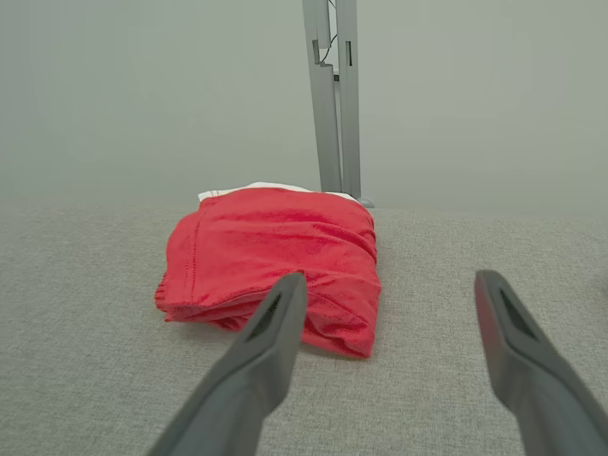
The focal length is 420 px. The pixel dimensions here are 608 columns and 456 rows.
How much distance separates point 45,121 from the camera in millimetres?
901

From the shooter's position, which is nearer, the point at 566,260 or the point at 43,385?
the point at 43,385

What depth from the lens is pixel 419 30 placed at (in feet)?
2.033

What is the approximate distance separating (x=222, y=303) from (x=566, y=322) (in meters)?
0.235

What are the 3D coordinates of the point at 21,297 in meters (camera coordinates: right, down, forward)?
(-0.221, 0.055, 0.366)

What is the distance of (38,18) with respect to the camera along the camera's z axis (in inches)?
31.23

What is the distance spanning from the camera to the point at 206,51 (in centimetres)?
73.3

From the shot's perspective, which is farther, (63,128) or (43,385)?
(63,128)

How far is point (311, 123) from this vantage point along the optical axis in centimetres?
73.9

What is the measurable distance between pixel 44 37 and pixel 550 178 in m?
0.897

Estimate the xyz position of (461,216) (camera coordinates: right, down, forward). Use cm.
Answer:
(16.6, -1.2, 43.0)

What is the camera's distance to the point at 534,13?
0.560m

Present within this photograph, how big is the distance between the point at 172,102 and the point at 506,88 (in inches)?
22.21

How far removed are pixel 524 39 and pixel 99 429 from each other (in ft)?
2.183

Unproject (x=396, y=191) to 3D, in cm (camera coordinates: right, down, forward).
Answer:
(16.7, -6.7, 75.7)

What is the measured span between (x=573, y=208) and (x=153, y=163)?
0.778 m

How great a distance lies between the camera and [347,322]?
0.254 meters

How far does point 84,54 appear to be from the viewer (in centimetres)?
80.2

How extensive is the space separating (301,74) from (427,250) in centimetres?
44.0

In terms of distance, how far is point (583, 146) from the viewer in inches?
24.36

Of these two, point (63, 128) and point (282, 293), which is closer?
point (282, 293)

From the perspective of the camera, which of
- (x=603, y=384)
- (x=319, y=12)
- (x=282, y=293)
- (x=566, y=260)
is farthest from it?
(x=319, y=12)

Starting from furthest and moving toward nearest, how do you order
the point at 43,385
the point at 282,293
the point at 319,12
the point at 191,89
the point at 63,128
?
the point at 63,128
the point at 191,89
the point at 319,12
the point at 43,385
the point at 282,293
